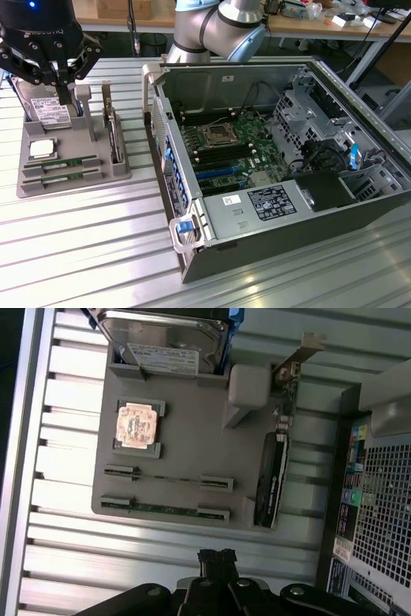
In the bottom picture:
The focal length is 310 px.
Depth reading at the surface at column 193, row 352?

269 mm

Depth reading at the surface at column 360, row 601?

319 mm

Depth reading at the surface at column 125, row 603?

93 mm

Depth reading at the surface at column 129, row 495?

357 mm

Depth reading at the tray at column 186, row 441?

359 mm

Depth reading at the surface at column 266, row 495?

293 mm

